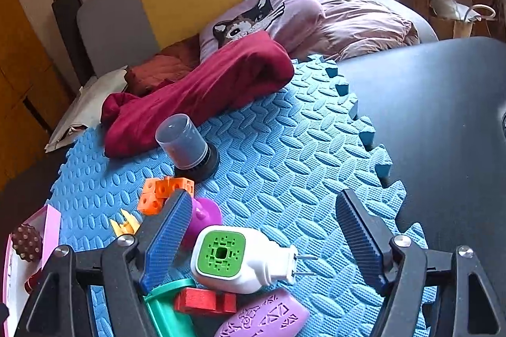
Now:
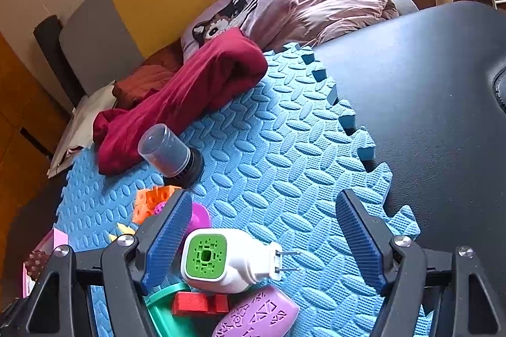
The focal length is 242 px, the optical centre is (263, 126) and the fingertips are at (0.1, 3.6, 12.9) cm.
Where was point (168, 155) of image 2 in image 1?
[186, 146]
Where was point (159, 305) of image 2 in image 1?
[162, 300]
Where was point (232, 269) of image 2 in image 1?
[248, 269]
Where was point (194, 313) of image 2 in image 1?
[199, 311]
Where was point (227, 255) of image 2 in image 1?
[244, 254]
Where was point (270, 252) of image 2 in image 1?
[288, 255]
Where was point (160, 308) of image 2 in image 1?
[162, 303]
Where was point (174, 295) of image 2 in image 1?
[179, 290]
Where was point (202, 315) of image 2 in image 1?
[207, 314]
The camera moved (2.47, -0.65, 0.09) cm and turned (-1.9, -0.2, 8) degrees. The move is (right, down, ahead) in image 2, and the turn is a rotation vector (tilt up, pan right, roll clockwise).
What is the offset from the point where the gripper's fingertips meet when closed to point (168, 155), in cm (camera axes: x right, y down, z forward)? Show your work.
Same point in image 1: (186, 146)
Lens distortion: too large to triangulate
Depth by eye ≈ 23.5 cm
Right of the camera ≈ -9.8 cm
Down from the camera ≈ 3.0 cm
Offset = (right, down, depth) - fingertips = (-9.8, 3.0, 23.5) - (0.1, 3.6, 12.9) = (-9.9, -0.6, 10.6) cm
Is that point where the fingertips would close? no
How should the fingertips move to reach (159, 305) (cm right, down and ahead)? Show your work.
Same point in image 1: (162, 300)
Lens distortion: too large to triangulate
Depth by eye ≈ 13.9 cm
Right of the camera ≈ -8.2 cm
Down from the camera ≈ 14.3 cm
Offset = (right, down, depth) - fingertips = (-8.2, 14.3, 13.9) - (0.1, 3.6, 12.9) = (-8.3, 10.7, 1.0) cm
Is that point where the fingertips would close? no
